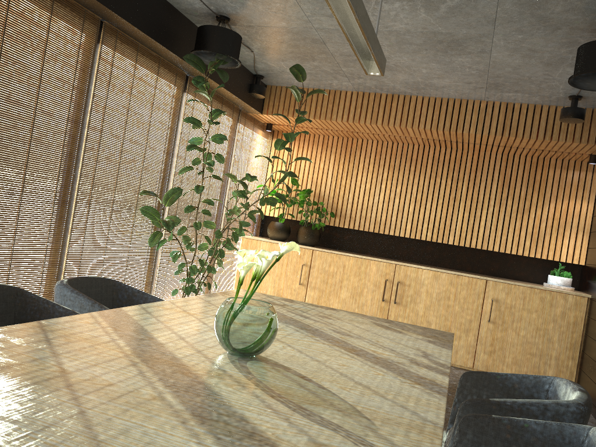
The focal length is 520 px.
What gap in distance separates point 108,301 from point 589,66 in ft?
13.5

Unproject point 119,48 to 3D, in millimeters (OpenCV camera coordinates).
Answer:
(-1659, -1626, 4799)

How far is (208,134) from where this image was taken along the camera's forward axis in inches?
238

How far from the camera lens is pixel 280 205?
335 inches

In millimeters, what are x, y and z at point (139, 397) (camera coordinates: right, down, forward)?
(-504, 554, 1641)

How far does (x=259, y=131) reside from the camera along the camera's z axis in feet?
26.5

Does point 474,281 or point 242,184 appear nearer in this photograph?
point 242,184

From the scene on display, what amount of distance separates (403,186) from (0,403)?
23.0 ft

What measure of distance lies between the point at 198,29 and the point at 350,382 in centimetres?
407

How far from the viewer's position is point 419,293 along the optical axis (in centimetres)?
717

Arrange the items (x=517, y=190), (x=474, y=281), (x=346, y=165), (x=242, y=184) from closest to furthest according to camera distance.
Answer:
(x=242, y=184) → (x=474, y=281) → (x=517, y=190) → (x=346, y=165)

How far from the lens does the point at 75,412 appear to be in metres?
1.46

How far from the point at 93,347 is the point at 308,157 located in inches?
259

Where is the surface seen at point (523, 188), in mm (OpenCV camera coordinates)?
(3235, -497, 7403)

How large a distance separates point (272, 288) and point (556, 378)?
5.22 m

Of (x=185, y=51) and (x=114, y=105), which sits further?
(x=185, y=51)

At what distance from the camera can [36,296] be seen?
3.07 metres

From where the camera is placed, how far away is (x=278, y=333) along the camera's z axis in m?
2.92

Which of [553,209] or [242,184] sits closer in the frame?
[242,184]

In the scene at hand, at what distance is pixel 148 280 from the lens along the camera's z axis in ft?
19.1

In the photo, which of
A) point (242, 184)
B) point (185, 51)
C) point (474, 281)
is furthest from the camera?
point (474, 281)

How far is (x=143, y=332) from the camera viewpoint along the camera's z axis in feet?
8.09

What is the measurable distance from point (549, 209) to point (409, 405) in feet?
20.3
